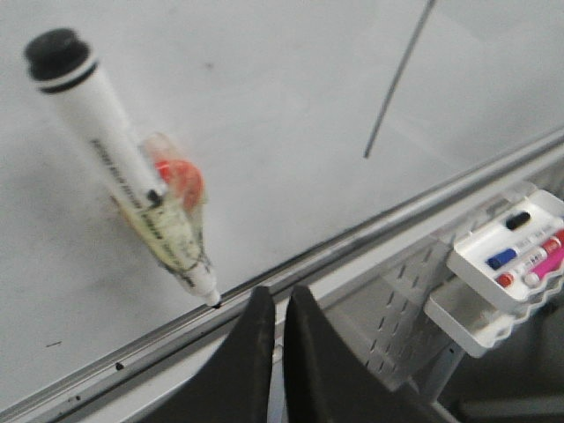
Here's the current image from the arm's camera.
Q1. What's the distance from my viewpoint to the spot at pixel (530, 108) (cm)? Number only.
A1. 36.6

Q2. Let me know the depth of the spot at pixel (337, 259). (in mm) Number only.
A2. 297

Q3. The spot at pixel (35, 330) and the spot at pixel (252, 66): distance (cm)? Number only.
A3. 13.2

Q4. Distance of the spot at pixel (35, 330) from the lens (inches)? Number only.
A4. 6.7

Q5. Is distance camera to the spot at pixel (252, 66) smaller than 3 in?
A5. no

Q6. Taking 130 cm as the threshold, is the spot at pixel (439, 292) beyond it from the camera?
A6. no

